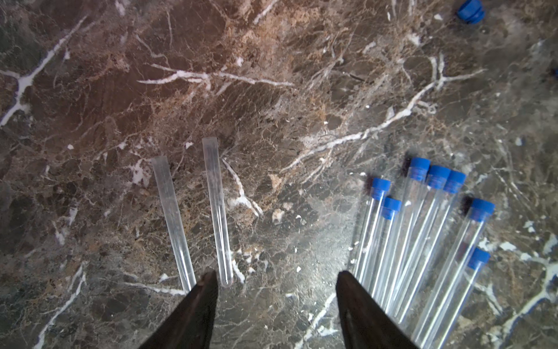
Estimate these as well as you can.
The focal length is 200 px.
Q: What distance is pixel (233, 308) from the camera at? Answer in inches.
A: Estimated at 8.5 in.
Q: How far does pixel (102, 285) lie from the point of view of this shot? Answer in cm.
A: 22.3 cm, roughly.
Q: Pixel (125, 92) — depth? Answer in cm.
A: 21.8 cm, roughly.
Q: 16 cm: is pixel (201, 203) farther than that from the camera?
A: yes
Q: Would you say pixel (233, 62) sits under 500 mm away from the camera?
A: yes
